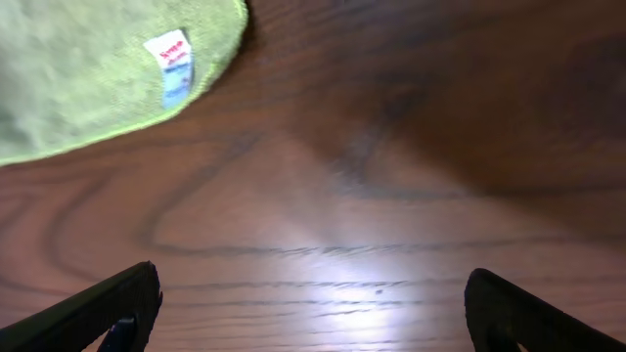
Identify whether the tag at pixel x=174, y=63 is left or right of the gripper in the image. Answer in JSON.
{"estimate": "left"}

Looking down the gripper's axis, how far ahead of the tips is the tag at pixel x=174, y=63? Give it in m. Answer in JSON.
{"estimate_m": 0.108}

